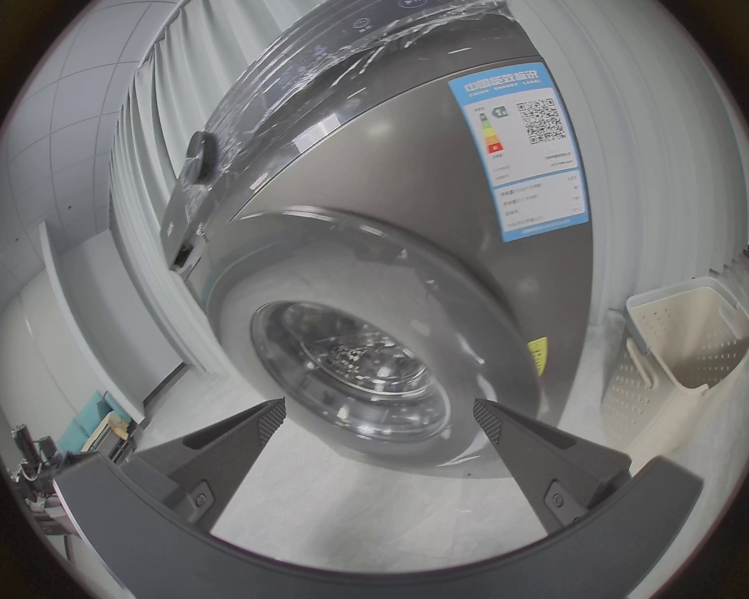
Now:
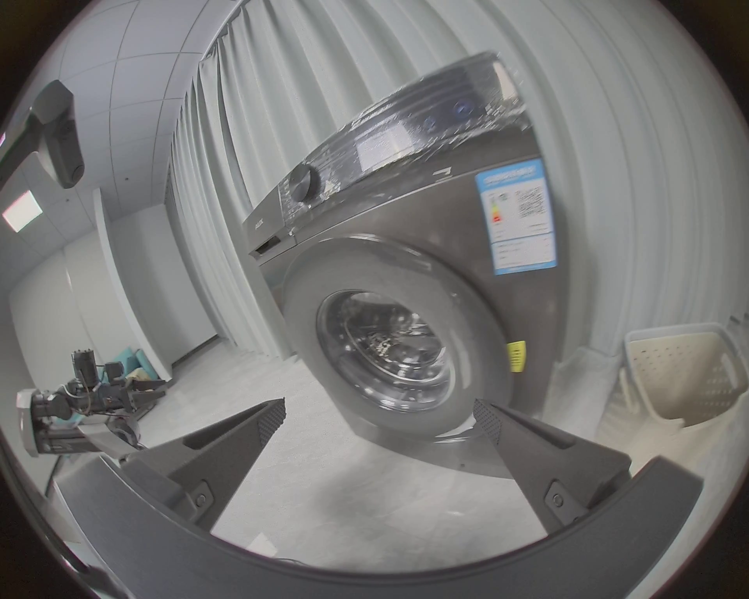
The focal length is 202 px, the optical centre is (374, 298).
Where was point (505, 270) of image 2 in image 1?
[518, 233]
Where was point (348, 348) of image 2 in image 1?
[310, 365]
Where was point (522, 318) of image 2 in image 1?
[544, 305]
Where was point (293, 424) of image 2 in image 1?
[272, 452]
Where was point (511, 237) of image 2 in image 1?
[521, 176]
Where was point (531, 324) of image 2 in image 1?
[557, 311]
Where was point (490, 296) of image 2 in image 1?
[495, 278]
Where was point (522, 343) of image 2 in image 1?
[544, 340]
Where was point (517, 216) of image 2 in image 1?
[525, 143]
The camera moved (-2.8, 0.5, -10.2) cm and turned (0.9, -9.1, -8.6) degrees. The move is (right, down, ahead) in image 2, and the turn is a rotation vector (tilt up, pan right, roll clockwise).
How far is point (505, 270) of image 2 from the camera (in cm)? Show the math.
Same point in image 1: (518, 233)
Lens distortion: too large to triangulate
Depth ≈ 20.3 cm
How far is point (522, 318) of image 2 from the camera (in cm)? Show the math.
Same point in image 1: (544, 305)
Lens distortion: too large to triangulate
Depth ≈ 21.4 cm
